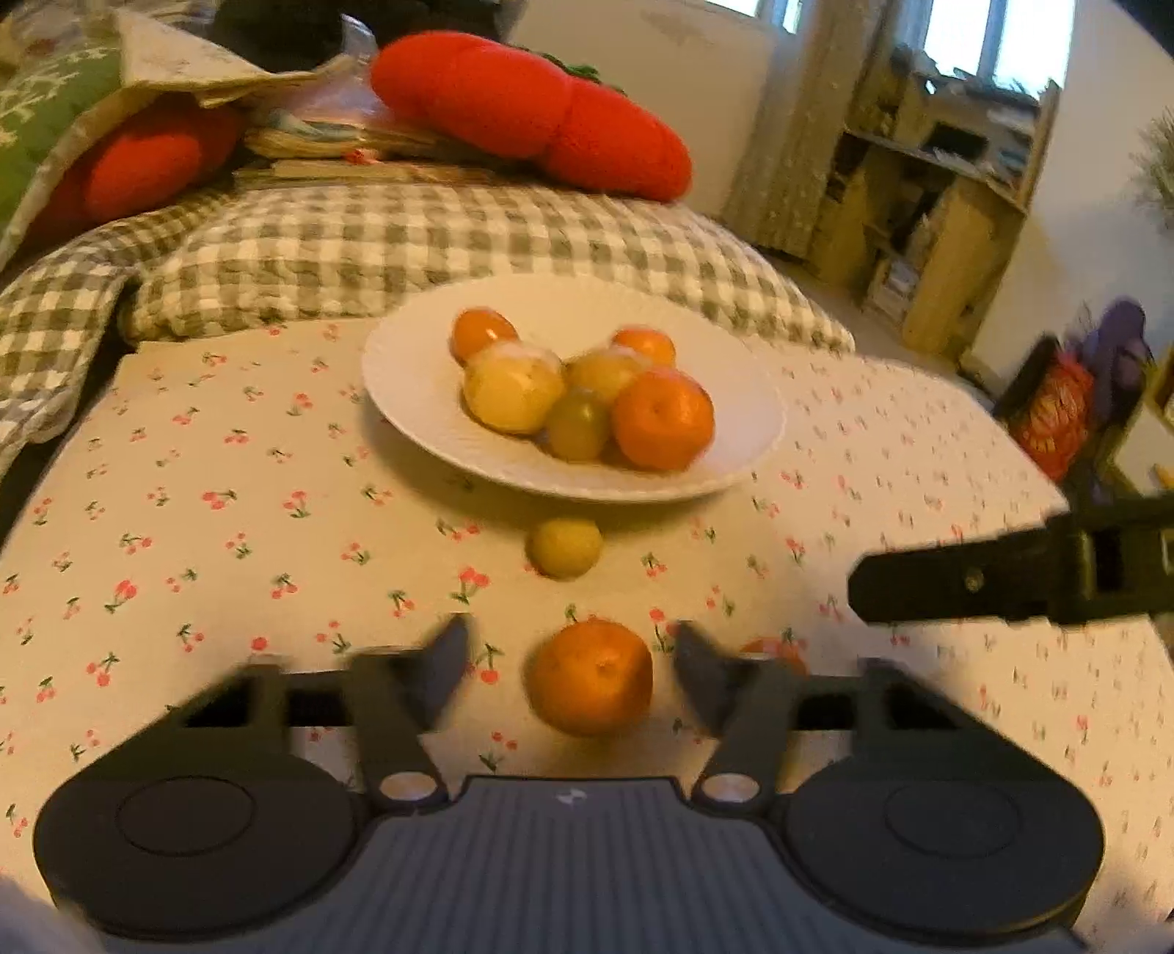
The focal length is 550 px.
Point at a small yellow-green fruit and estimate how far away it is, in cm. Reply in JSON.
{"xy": [564, 544], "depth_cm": 20.7}
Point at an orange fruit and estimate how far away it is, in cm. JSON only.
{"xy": [662, 419], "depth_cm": 21.0}
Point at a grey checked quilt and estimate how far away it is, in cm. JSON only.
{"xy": [213, 263], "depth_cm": 28.7}
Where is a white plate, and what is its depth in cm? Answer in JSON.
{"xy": [413, 376], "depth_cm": 25.0}
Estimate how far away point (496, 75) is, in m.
0.365
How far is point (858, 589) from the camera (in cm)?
12.0
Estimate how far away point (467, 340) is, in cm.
27.1
